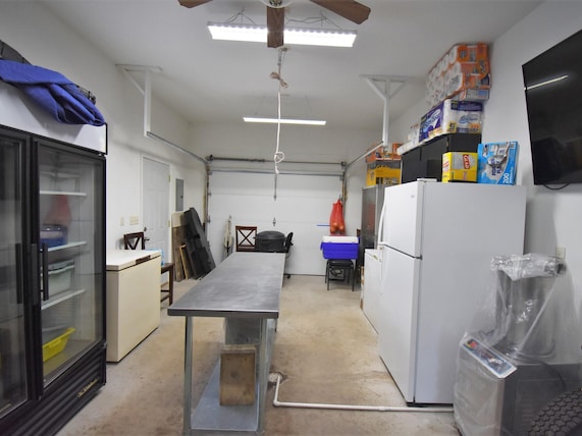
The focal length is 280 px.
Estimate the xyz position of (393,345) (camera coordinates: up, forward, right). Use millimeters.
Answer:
(-1062, 2283, 856)

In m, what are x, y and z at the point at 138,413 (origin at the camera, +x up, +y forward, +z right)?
(-1.35, 1.93, -1.06)

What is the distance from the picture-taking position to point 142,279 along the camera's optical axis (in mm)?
2792

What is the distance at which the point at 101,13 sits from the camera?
2.34 m

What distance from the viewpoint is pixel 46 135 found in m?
1.60

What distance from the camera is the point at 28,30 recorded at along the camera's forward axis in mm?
2139

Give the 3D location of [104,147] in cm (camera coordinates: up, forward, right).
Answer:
(53, 210, -140)

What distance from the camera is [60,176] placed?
205 centimetres

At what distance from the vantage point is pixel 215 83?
143 inches

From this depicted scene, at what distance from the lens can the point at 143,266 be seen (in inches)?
111

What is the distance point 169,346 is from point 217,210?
3379 mm

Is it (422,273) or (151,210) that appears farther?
(151,210)

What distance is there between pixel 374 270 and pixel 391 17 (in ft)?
8.31

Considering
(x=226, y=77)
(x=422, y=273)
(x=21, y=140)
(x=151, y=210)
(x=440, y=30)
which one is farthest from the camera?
(x=151, y=210)

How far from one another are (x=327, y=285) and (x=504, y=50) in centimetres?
387

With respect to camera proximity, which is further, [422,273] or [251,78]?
[251,78]

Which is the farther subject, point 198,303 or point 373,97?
point 373,97

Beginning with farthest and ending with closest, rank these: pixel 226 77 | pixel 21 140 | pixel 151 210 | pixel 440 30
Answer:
pixel 151 210
pixel 226 77
pixel 440 30
pixel 21 140

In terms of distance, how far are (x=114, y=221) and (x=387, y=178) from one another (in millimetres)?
3897

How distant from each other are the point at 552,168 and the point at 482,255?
0.69 meters

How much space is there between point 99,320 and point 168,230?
2686mm

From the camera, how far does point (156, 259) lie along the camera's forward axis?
308cm

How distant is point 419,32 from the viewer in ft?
7.93
